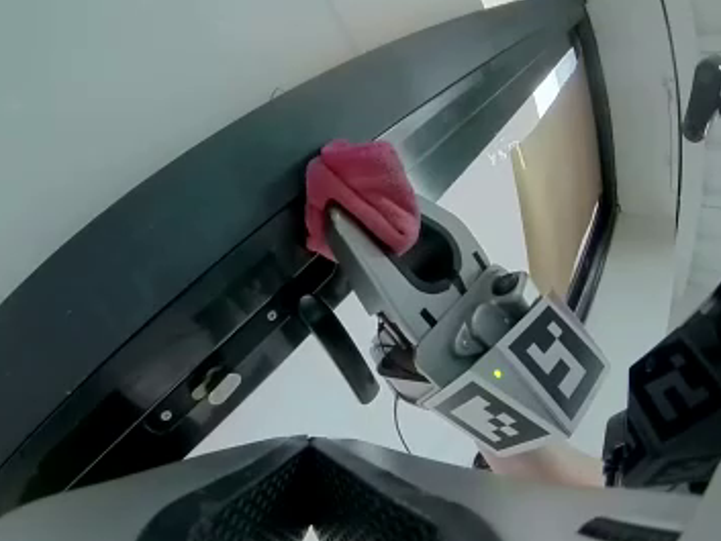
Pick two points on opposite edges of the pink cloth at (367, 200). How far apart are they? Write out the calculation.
Actual span ≈ 7.0 cm
Edges: (305, 200), (415, 200)
Apparent span = 415 − 305 = 110 px
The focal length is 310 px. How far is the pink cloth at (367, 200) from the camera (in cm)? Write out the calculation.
Depth = focal length × actual span ÷ apparent span = 310 × 7.0 ÷ 110 = 19.7 cm
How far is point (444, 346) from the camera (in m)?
0.171
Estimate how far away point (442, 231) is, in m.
0.209
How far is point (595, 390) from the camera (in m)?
0.125
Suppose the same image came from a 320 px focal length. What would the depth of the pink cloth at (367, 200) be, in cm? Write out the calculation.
Depth = focal length × actual span ÷ apparent span = 320 × 7.0 ÷ 110 = 20.4 cm
